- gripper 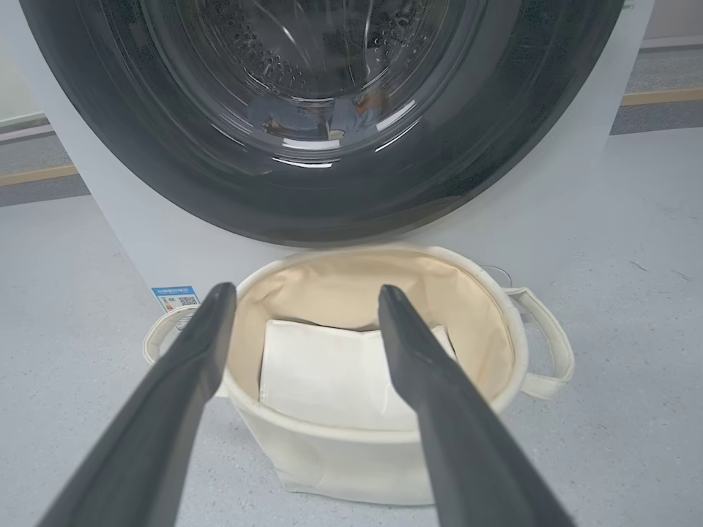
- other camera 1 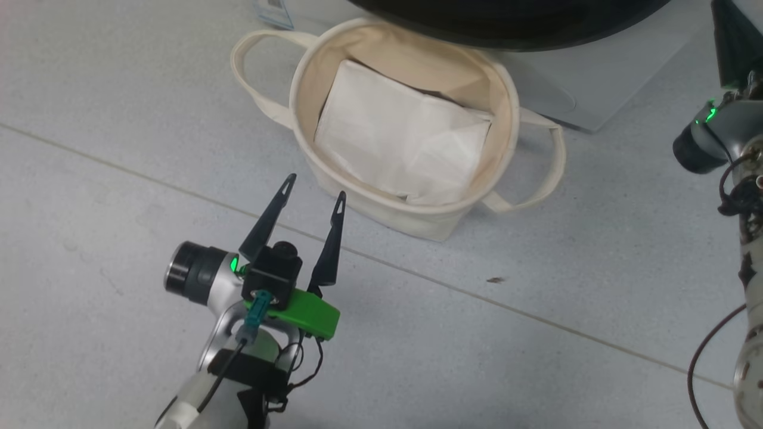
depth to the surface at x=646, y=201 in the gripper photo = 82.1 centimetres
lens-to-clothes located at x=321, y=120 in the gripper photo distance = 42.2 centimetres
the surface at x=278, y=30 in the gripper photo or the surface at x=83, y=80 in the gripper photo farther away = the surface at x=278, y=30 in the gripper photo
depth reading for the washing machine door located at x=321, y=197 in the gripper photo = 39.0 centimetres
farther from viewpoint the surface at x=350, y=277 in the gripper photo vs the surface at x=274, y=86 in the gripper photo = the surface at x=350, y=277 in the gripper photo
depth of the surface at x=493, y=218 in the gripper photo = 46.5 centimetres
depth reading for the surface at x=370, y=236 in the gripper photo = 42.7 centimetres
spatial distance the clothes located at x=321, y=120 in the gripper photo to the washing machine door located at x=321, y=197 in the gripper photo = 10.3 centimetres
